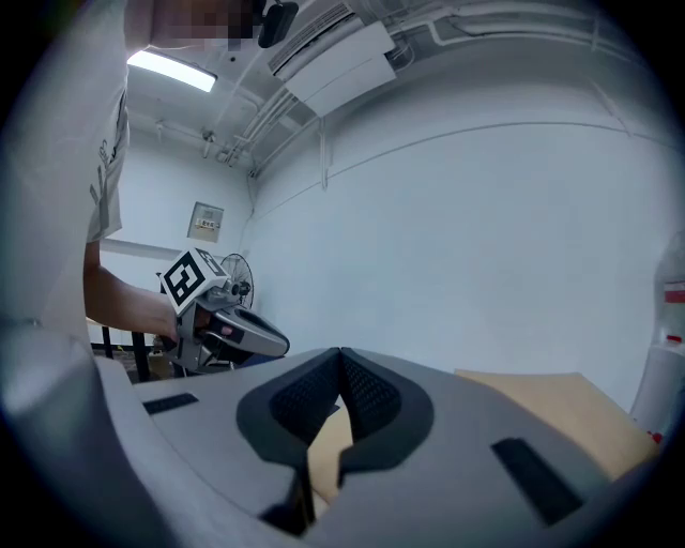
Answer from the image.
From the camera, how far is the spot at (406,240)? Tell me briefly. 3 ft or so.
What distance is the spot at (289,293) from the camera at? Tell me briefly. Depth: 5 ft.
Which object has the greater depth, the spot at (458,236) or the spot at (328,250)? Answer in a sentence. That would be the spot at (328,250).
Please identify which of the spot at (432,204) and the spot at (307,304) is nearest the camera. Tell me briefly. Looks like the spot at (432,204).
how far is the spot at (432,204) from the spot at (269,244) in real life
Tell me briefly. Estimated: 6 ft.
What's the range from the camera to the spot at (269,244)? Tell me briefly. Roughly 6 ft from the viewpoint.
